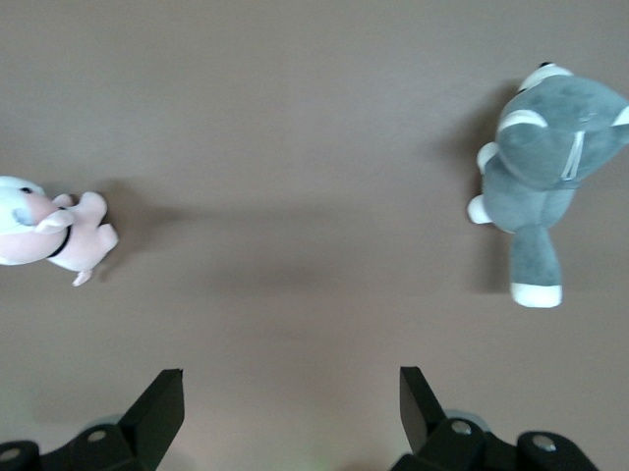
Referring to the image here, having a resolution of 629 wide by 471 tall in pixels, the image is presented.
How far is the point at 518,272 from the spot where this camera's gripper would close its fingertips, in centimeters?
37.6

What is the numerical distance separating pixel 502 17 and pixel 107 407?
2.903 ft

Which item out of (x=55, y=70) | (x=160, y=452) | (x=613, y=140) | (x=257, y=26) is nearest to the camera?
(x=160, y=452)

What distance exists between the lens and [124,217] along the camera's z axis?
0.60 meters

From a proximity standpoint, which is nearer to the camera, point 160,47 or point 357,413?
point 160,47

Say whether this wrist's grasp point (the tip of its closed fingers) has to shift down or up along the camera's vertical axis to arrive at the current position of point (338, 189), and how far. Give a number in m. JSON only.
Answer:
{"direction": "up", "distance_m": 0.128}

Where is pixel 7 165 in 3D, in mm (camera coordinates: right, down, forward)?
(-501, -116, 609)

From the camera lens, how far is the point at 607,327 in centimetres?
54.5

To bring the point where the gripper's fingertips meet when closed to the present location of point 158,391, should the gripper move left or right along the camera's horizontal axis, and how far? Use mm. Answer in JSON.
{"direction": "left", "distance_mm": 43}

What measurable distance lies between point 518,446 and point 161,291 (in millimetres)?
611

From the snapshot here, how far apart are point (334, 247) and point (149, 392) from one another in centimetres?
45.2

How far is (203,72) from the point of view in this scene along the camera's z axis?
53.7 centimetres

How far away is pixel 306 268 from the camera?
0.58 meters

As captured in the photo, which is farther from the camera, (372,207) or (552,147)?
(372,207)

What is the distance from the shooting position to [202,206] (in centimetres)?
58.3

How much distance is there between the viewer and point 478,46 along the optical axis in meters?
0.49

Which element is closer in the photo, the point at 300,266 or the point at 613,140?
the point at 613,140

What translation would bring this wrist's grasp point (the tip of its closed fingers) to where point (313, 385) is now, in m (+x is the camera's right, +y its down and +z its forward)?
(0.004, 0.186, 0.466)

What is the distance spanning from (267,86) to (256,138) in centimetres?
7.4

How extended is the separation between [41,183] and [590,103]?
29.41 inches

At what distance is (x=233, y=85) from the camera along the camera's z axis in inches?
21.11

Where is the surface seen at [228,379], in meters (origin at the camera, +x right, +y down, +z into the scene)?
(-0.151, 0.243, 0.647)

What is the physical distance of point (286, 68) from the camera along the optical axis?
52.2cm

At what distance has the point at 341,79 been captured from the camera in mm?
517

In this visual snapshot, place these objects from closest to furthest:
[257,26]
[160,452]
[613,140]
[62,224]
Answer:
[160,452], [613,140], [62,224], [257,26]

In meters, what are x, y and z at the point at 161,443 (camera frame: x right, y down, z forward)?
(-0.053, 0.071, 0.129)

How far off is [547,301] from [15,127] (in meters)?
0.80
